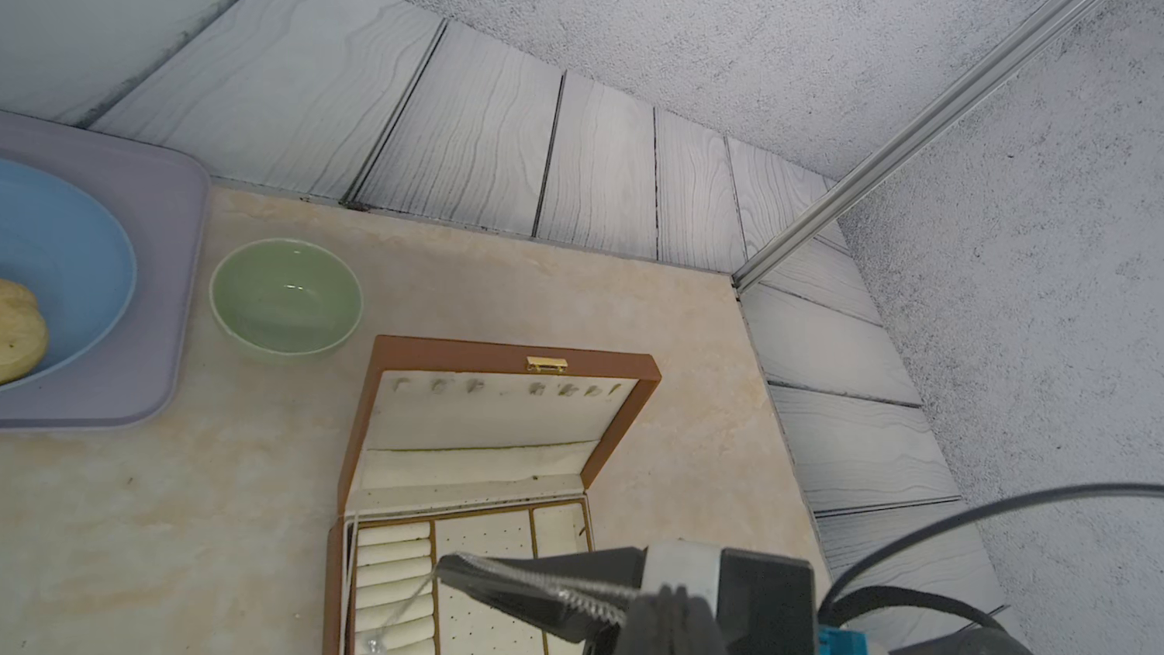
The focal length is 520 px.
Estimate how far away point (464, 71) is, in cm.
55.1
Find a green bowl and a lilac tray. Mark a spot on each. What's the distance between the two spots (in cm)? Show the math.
Green bowl: pixel (286, 296), depth ≈ 50.5 cm
Lilac tray: pixel (164, 306), depth ≈ 45.8 cm
Difference in the image plane ≈ 7.5 cm
Depth difference = 50.5 - 45.8 = 4.7 cm
Straight-line distance = sqrt(difference in the image plane^2 + depth difference^2) = sqrt(7.5^2 + 4.7^2) = 8.9 cm
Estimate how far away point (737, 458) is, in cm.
79.1
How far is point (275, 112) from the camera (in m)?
0.517
